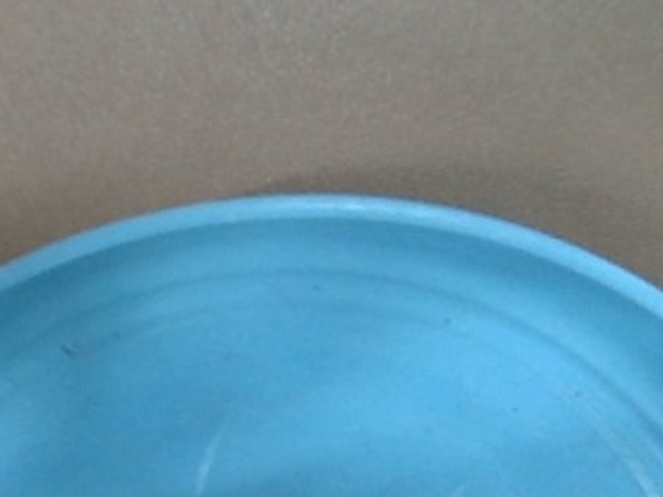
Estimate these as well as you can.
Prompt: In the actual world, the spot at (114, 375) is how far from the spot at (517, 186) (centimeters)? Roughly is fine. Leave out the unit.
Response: 7

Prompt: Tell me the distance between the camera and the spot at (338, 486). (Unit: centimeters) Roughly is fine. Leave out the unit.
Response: 16

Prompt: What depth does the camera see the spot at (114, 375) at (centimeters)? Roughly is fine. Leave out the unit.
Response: 15

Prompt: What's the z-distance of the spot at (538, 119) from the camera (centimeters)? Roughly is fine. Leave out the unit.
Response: 16

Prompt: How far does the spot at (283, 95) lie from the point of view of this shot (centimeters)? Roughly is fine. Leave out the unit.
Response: 15

